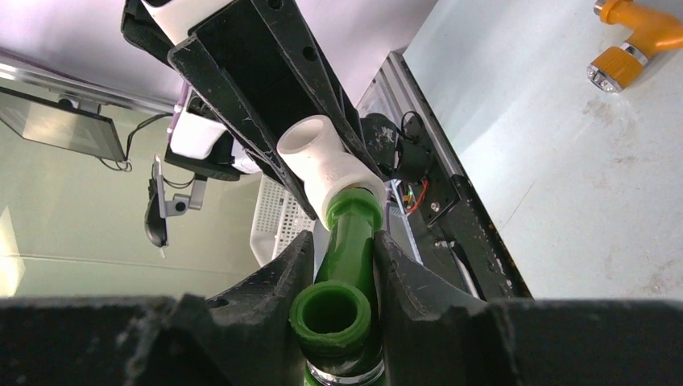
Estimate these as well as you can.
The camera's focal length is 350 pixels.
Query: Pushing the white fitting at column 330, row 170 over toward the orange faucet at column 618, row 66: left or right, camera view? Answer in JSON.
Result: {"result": "right"}
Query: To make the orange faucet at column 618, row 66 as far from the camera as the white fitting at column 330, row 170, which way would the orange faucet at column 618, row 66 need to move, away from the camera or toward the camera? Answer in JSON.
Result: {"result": "toward the camera"}
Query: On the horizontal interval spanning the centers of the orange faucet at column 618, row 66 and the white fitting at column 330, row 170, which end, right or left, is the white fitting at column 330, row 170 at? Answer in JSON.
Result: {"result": "left"}
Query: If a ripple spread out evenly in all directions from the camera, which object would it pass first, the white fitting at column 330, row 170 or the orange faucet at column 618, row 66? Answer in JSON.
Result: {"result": "the white fitting"}
